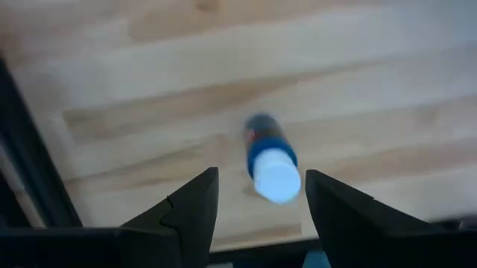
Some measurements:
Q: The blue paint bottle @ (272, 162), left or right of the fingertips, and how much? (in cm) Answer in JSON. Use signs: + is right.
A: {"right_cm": 0.8}
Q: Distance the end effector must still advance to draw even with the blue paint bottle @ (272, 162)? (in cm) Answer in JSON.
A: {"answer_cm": 3.1}
